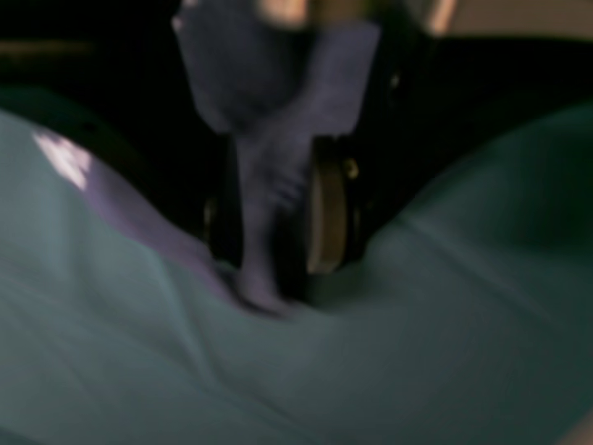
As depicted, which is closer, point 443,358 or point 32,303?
point 32,303

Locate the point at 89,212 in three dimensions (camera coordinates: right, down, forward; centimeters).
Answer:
(-15.8, -0.8, 24.7)

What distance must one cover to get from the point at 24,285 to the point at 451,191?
35.8 cm

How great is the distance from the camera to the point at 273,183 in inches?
9.97

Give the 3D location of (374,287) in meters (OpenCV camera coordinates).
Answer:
(0.070, 0.059, 0.305)

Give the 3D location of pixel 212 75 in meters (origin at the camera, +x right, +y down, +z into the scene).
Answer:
(-0.057, -0.100, 0.223)

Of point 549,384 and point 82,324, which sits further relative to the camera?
point 549,384

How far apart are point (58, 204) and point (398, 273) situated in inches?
11.14

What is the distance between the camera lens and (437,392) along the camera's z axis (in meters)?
0.357

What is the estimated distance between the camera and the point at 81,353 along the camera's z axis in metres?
0.290

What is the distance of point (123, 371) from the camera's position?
302 millimetres

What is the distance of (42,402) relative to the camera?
11.95 inches

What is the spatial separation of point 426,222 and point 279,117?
153 millimetres

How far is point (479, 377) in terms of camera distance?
35.7 centimetres

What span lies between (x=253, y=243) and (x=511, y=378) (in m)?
0.309

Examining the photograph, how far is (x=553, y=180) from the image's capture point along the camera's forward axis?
292 mm

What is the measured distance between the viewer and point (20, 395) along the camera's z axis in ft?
0.979

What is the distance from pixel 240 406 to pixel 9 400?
21.8cm

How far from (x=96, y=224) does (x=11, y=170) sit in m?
0.066

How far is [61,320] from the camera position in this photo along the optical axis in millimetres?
276

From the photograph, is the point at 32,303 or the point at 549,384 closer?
the point at 32,303
